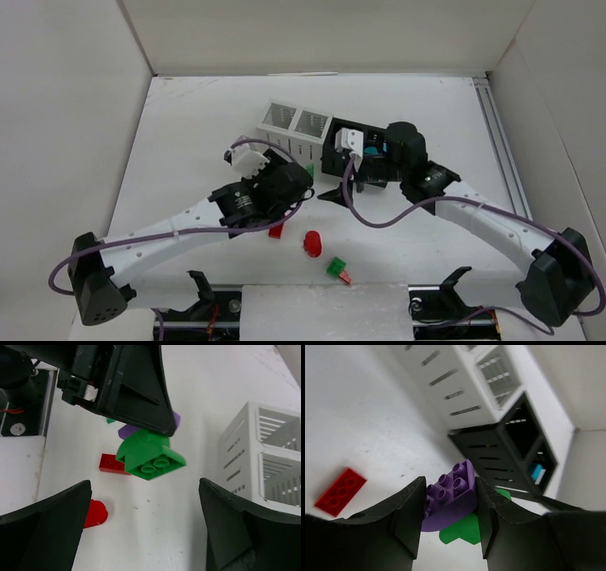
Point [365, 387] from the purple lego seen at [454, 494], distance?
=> about 9.7 inches
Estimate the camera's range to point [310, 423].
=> about 9.6 inches
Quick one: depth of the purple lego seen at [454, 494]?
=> about 5.2 inches
